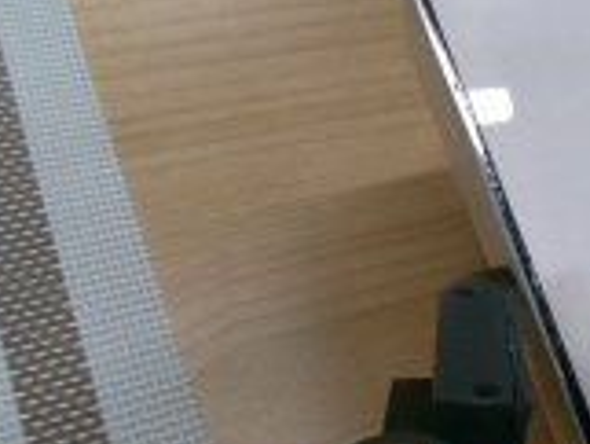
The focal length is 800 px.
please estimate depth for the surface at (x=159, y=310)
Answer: The camera is 0.150 metres from the surface at (x=159, y=310).
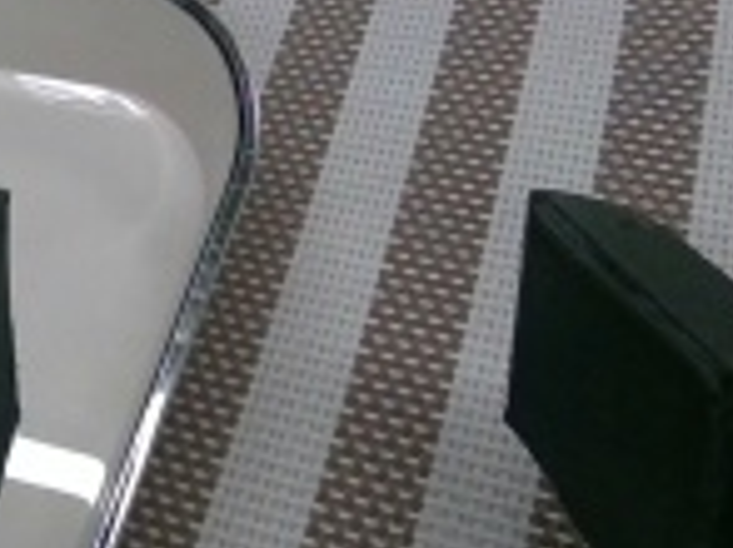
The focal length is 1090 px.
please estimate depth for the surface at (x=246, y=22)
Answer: The camera is 0.156 metres from the surface at (x=246, y=22).
